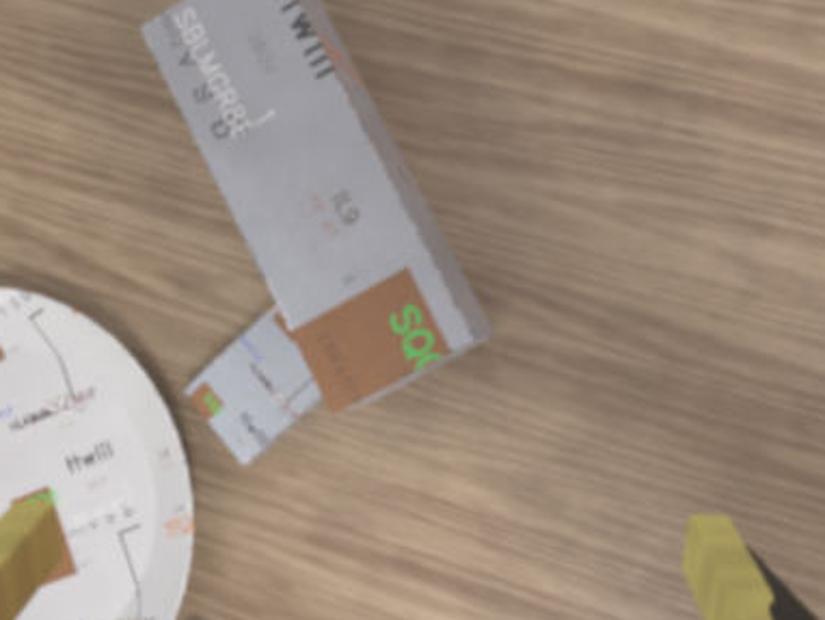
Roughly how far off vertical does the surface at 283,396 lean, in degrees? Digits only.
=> 90
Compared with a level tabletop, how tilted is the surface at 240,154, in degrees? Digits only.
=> 0
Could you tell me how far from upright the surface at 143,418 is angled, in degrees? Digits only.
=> 58
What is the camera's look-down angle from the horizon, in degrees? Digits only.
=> 76
